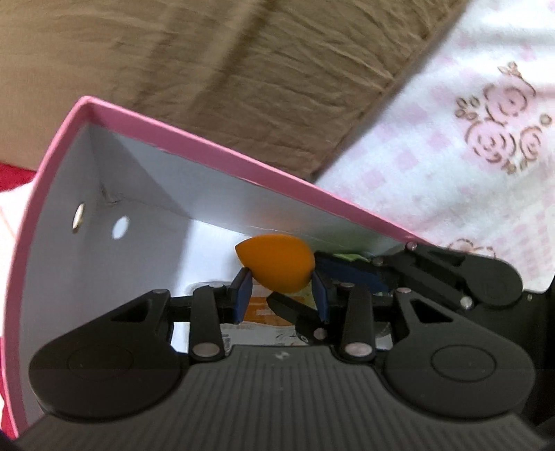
Tell me the distance from the viewpoint to the surface at (480, 117). Report lengths in cm. Format: JSON

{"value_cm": 12}

What's farther from the viewpoint: the surface at (280, 94) or the surface at (247, 181)? Format: JSON

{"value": "surface at (247, 181)"}

What's the camera depth reading for the surface at (484, 102)? Report lengths in cm. Format: JSON

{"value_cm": 11}

At what distance from the camera does the surface at (293, 350) appear? Report lengths in cm. Format: JSON

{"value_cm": 6}

Work out how far the surface at (364, 141) is from the camera's viewpoint. Report lengths in cm. Format: JSON

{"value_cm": 16}

What is the distance between the surface at (484, 102) and the surface at (144, 277), measured point to point? Report lengths in cm. Format: JSON

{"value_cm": 25}

